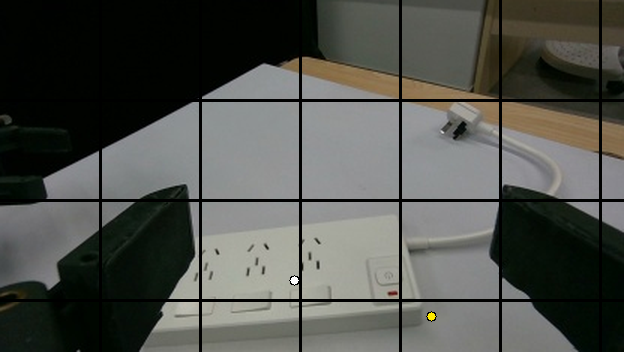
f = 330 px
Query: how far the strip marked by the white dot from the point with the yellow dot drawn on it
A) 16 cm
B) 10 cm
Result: B) 10 cm
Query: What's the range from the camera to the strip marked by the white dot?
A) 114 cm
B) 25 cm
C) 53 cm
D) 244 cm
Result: B) 25 cm
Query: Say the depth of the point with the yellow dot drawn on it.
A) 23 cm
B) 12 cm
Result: A) 23 cm
